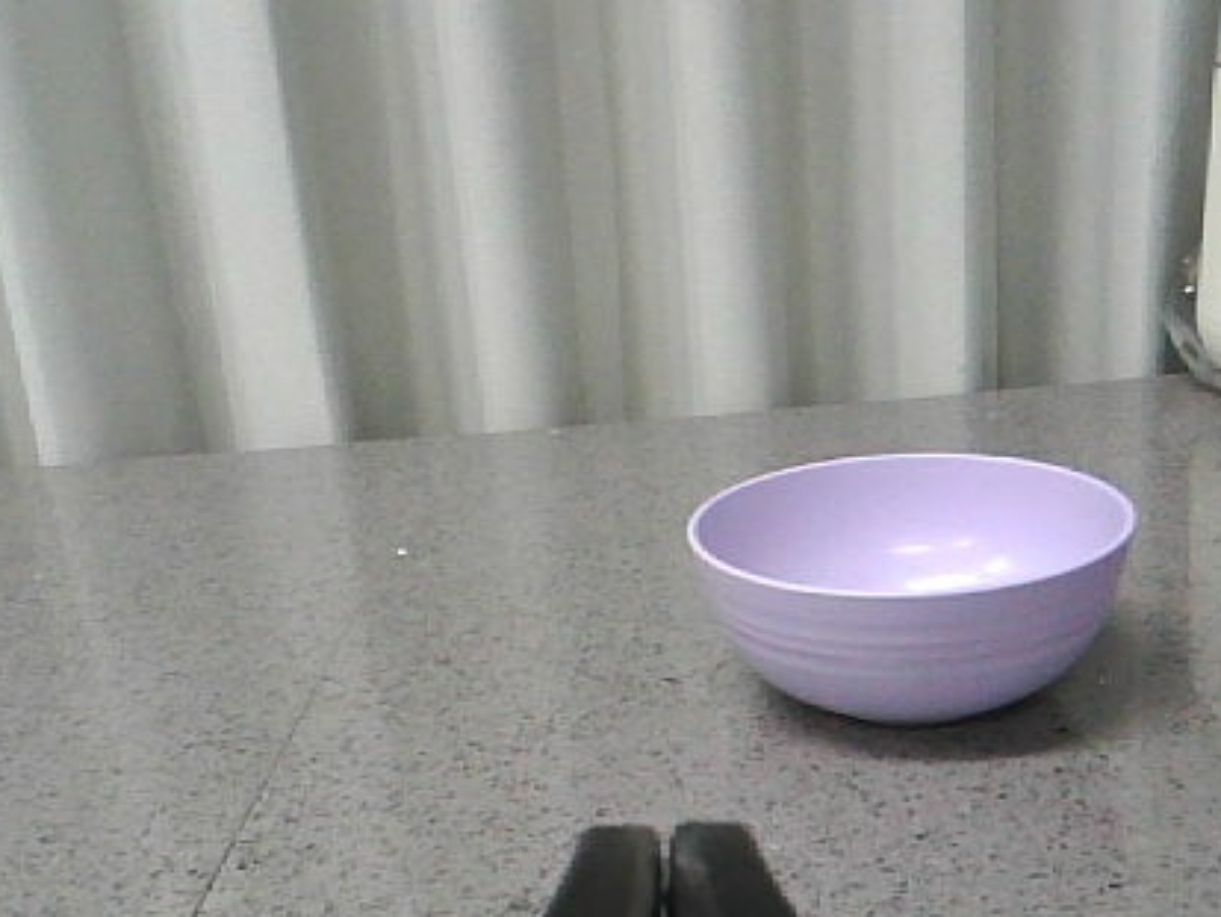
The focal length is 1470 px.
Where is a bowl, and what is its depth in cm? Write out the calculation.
Position in the image: (842, 611)
Opposite edges: (706, 589), (1113, 589)
Size in the image = 1113 - 706 = 407 px
Physical size ≈ 11.5 cm
Depth = focal length × physical size / size in the image = 1470 × 11.5 / 407 = 41.5 cm
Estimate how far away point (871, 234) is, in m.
0.838
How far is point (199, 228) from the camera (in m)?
0.832
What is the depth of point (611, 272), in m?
0.847
